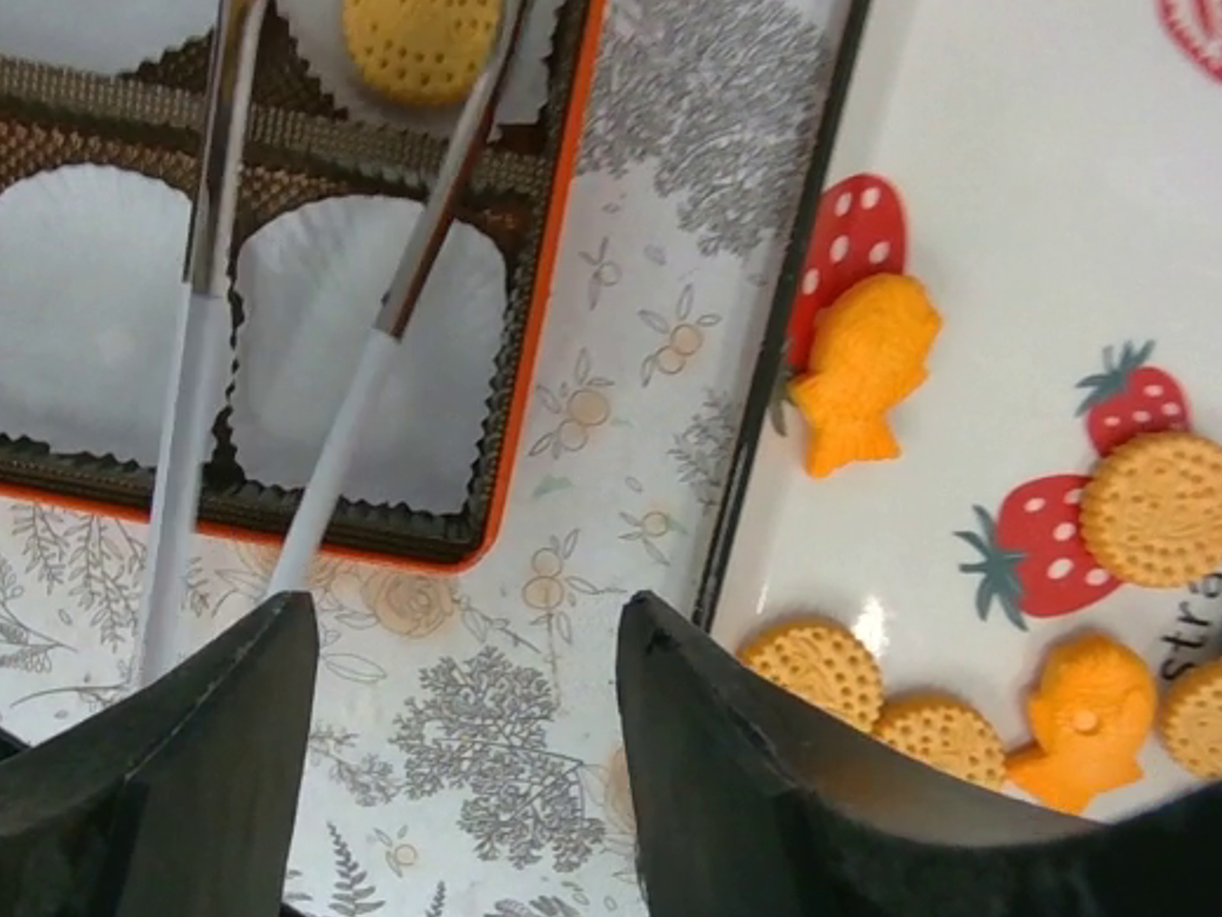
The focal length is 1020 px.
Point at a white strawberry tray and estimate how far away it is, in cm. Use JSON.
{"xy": [1145, 118], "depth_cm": 30.2}
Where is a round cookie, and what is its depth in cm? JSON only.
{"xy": [1166, 487], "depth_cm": 30.9}
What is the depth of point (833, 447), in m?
0.306
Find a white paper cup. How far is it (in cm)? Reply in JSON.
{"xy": [59, 295], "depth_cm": 30.4}
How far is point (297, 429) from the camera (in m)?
0.312
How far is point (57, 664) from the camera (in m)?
0.334
